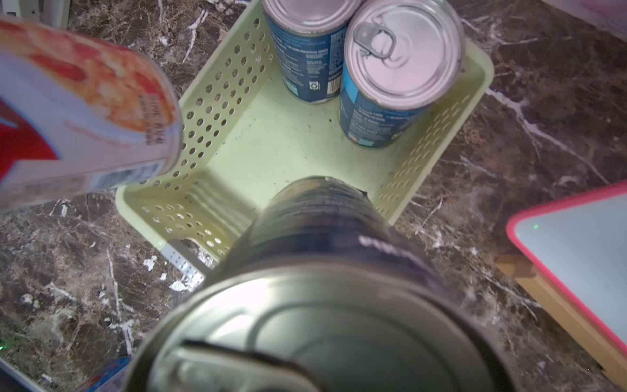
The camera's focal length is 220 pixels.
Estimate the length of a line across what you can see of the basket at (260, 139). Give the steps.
True size ≈ 21.2 cm
Opposite edges: (202, 69), (402, 210)
Size in pixels = sqrt((402 - 202)^2 + (210 - 69)^2) = 245 px
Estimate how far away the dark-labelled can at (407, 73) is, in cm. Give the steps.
True size ≈ 8.1 cm
Opposite edges: (344, 68), (456, 78)
Size in pixels = sqrt((456 - 344)^2 + (78 - 68)^2) = 112 px
Distance = focal length * true size / size in pixels = 220 * 8.1 / 112 = 15.9 cm
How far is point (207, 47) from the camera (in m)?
0.288
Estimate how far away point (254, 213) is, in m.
0.275
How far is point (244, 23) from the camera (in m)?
0.201
